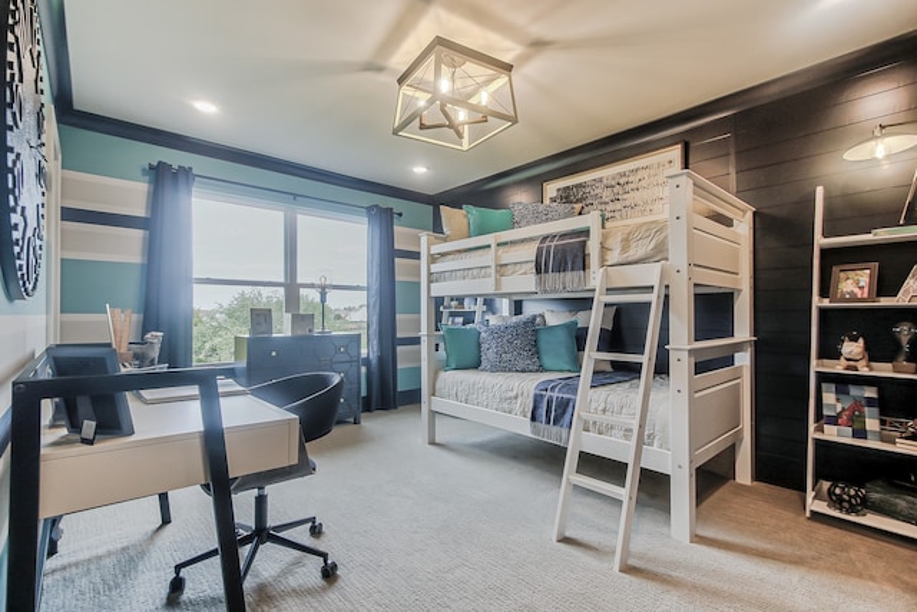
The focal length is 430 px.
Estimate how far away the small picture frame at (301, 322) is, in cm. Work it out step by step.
Edges: (283, 324), (314, 324)
Actual span ≈ 29.2 cm
Apparent span = 314 - 283 = 31 px
Distance from the camera = focal length × actual span / apparent span = 430 × 29.2 / 31 = 405.0 cm
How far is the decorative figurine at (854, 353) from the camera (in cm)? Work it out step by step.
Edges: (854, 331), (854, 370)
Actual span ≈ 20.6 cm
Apparent span = 370 - 331 = 39 px
Distance from the camera = focal length × actual span / apparent span = 430 × 20.6 / 39 = 227.1 cm
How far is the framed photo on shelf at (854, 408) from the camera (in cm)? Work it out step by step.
Edges: (821, 411), (879, 411)
Actual span ≈ 29.8 cm
Apparent span = 879 - 821 = 58 px
Distance from the camera = focal length × actual span / apparent span = 430 × 29.8 / 58 = 220.9 cm
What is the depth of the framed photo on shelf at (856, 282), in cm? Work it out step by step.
Edges: (830, 282), (877, 282)
Actual span ≈ 24.7 cm
Apparent span = 877 - 830 = 47 px
Distance from the camera = focal length × actual span / apparent span = 430 × 24.7 / 47 = 226.0 cm
